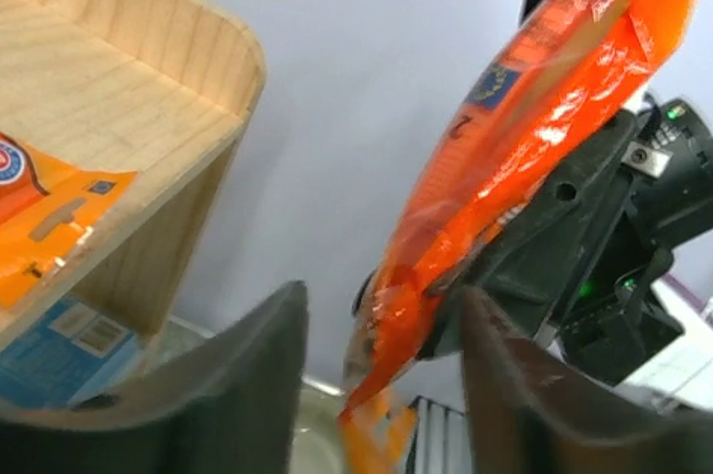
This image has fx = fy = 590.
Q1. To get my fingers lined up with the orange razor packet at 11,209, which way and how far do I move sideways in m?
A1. 0.135 meters to the left

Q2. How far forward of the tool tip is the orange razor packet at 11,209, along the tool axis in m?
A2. about 0.054 meters

